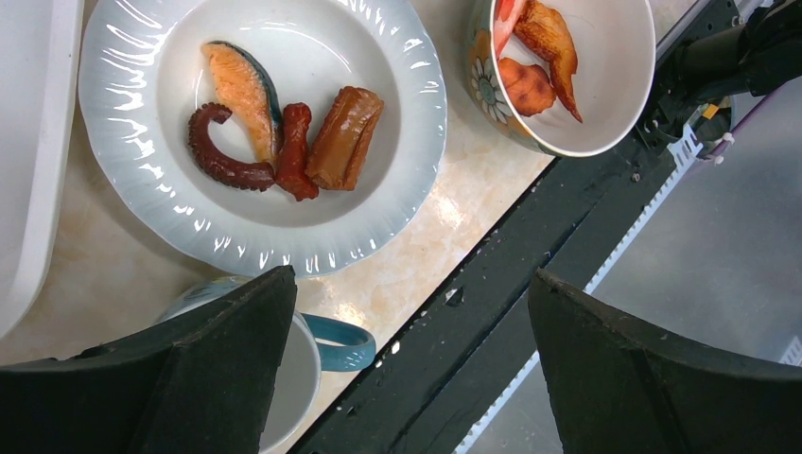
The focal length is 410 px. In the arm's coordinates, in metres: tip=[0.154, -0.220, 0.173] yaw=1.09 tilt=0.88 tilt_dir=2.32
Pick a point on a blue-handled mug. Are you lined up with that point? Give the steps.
Blue-handled mug: at (310, 357)
Spot straight below the gripper: (333, 246)
Offset right in the image ≈ -0.025 m
Offset up in the image ≈ -0.047 m
Image right, in the arm's axes = (cos(yaw), sin(yaw)) = (cos(1.09), sin(1.09)) = (0.462, 0.887)
Image up, in the arm's axes = (-sin(yaw), cos(yaw)) = (-0.887, 0.462)
Move = offset right × image right + offset up × image up = -0.025 × (0.462, 0.887) + (-0.047) × (-0.887, 0.462) = (0.030, -0.044) m
Goal = tip + move = (0.154, -0.220) + (0.030, -0.044) = (0.184, -0.264) m
Length of the move = √(0.030² + (-0.044)²) = 0.053 m
Lined up (within 0.02 m)? 0.053 ≥ 0.02, so no
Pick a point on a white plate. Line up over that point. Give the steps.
White plate: at (326, 44)
Spot straight below the gripper: (333, 246)
Offset right in the image ≈ 0.000 m
Offset up in the image ≈ 0.136 m
Image right, in the arm's axes = (cos(yaw), sin(yaw)) = (cos(1.09), sin(1.09)) = (0.462, 0.887)
Image up, in the arm's axes = (-sin(yaw), cos(yaw)) = (-0.887, 0.462)
Move = offset right × image right + offset up × image up = 0.000 × (0.462, 0.887) + 0.136 × (-0.887, 0.462) = (-0.121, 0.063) m
Goal = tip + move = (0.154, -0.220) + (-0.121, 0.063) = (0.033, -0.157) m
Length of the move = √((-0.121)² + 0.063²) = 0.136 m
Already lined up (within 0.02 m)? 0.136 ≥ 0.02, so no
